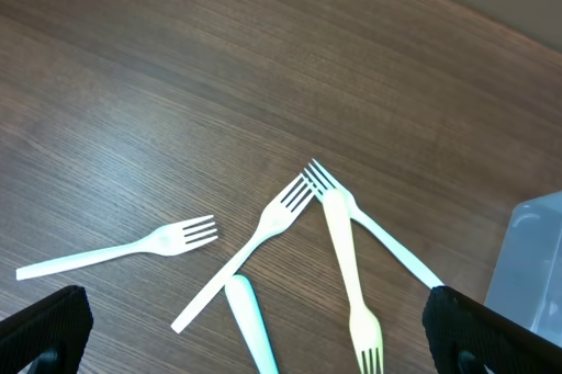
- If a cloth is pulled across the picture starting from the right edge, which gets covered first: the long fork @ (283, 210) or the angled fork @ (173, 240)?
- the long fork
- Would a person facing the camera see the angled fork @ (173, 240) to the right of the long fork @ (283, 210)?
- yes
